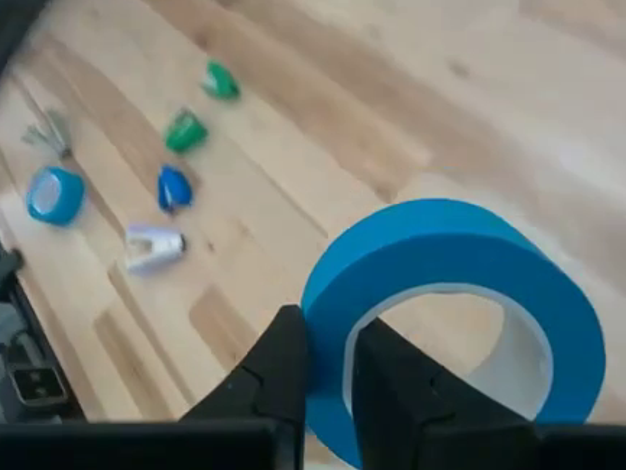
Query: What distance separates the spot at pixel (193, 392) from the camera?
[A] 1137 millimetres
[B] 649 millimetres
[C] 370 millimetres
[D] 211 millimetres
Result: C
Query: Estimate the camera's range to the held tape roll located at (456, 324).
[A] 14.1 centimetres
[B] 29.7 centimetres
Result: B
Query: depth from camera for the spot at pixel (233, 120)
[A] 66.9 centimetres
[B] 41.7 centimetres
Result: B
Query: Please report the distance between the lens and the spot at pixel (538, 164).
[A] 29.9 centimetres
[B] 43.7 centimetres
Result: A
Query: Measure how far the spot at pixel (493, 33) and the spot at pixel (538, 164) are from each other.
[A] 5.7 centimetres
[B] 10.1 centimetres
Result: B
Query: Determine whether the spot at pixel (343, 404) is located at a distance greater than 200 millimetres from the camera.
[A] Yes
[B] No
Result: B
